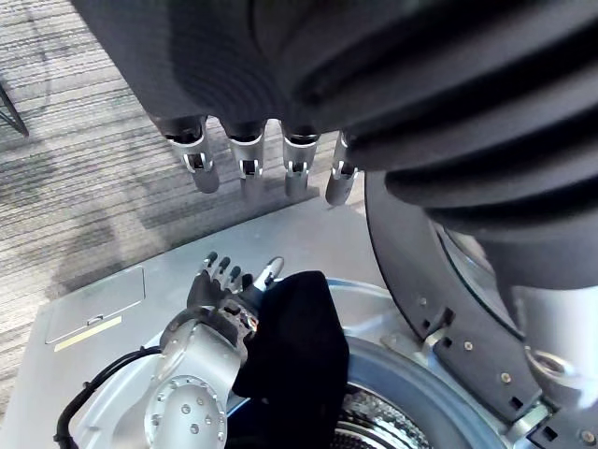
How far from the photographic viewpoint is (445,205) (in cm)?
6.9

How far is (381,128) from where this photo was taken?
6.9cm

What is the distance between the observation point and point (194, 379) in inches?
7.94

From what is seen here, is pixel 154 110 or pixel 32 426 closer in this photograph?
pixel 154 110

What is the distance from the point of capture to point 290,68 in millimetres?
68

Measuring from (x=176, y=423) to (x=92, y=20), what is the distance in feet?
0.720

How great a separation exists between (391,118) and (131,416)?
0.285m

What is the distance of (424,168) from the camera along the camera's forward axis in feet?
0.222

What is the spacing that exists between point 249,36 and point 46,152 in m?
0.488

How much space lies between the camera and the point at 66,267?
488 mm

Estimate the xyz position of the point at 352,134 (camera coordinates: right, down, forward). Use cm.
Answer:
(1.3, -2.7, 7.7)

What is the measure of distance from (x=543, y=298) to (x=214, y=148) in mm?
507

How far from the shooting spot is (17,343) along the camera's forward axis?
51.5 cm

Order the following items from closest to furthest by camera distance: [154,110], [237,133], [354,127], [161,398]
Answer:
[354,127]
[154,110]
[237,133]
[161,398]

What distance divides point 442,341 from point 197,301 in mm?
252

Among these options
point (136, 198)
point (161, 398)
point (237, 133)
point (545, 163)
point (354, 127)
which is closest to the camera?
point (545, 163)

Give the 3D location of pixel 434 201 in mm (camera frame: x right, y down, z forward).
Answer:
(32, -8, 70)

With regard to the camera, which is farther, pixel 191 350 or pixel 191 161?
pixel 191 350

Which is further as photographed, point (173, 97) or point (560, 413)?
point (560, 413)

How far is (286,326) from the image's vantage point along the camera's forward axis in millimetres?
316

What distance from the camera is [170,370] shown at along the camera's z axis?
0.661 ft

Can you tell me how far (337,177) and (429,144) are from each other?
0.111 metres

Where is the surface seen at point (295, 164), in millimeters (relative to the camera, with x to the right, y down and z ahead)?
(-6, -39, 159)
